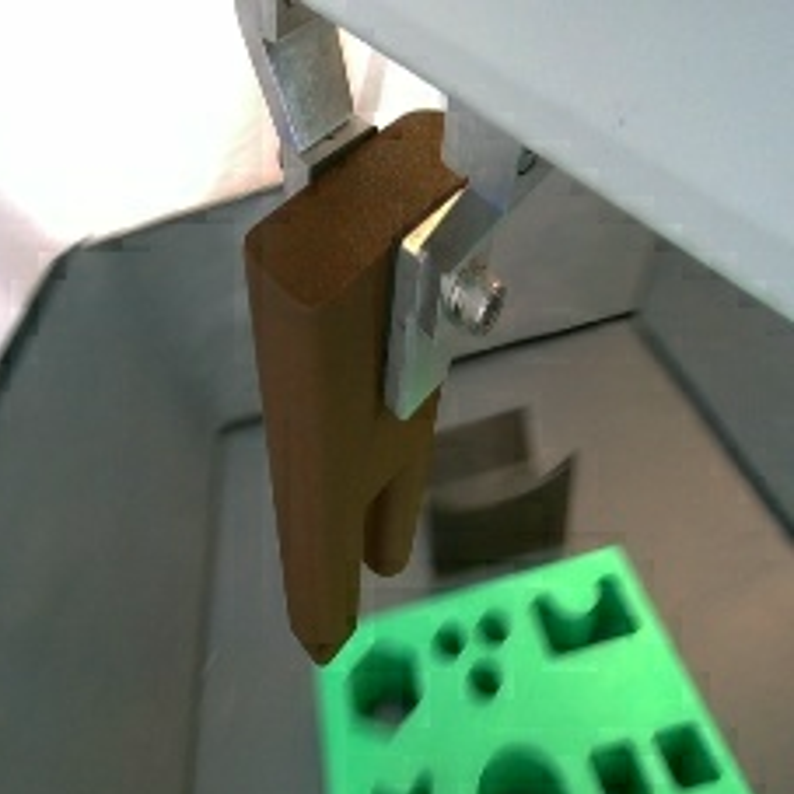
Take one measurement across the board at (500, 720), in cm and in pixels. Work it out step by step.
True size ≈ 23.7 cm
Edge pixels: (323, 720), (715, 720)
Size in the image = 715 - 323 = 392 px
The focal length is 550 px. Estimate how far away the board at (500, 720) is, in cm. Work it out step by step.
Depth = focal length × true size / size in the image = 550 × 23.7 / 392 = 33.3 cm
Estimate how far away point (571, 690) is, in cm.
34.6
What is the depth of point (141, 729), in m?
0.403
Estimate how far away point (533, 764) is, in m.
0.336
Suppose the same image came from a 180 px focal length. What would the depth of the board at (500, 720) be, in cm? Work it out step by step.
Depth = focal length × true size / size in the image = 180 × 23.7 / 392 = 10.9 cm
